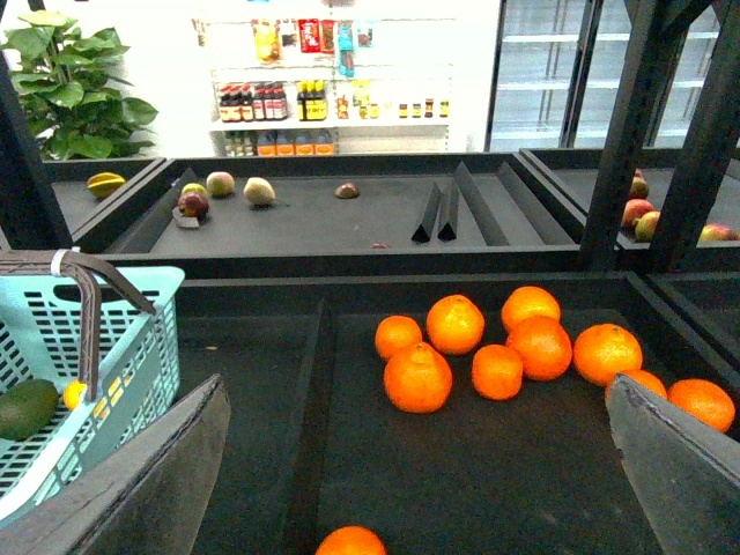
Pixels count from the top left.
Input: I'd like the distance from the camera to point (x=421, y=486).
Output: Approximately 55.5 centimeters
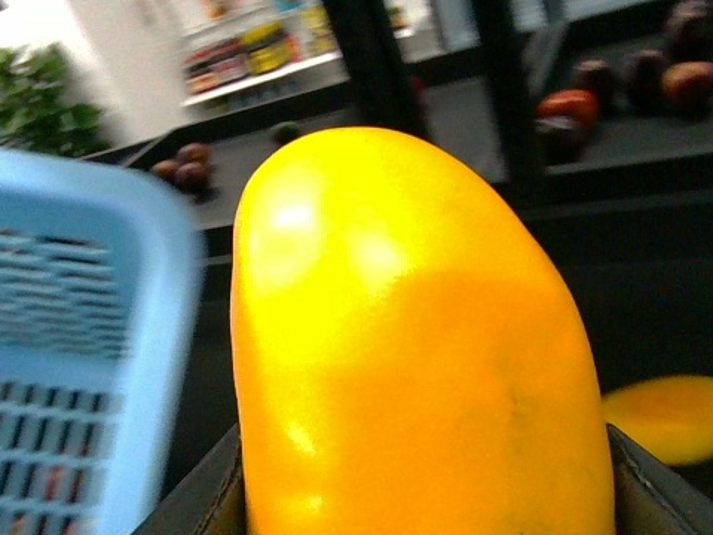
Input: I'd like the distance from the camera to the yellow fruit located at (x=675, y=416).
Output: Approximately 44.7 centimeters
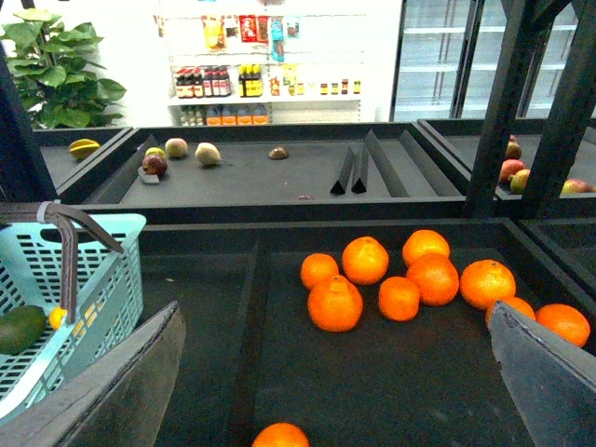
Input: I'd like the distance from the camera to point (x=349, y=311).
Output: Approximately 62.3 centimeters
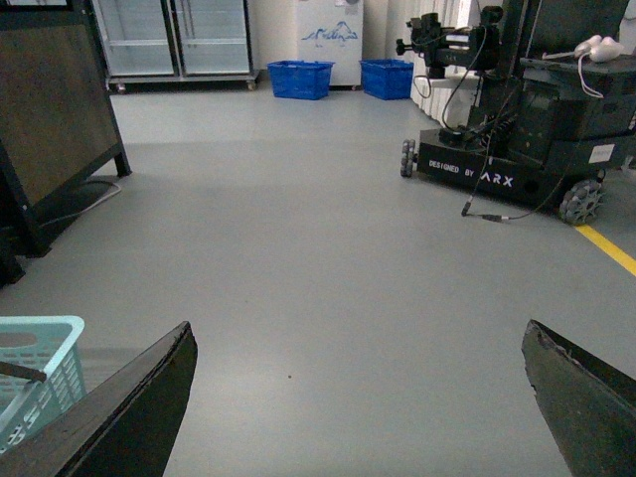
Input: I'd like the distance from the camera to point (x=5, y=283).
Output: Approximately 101.6 centimeters
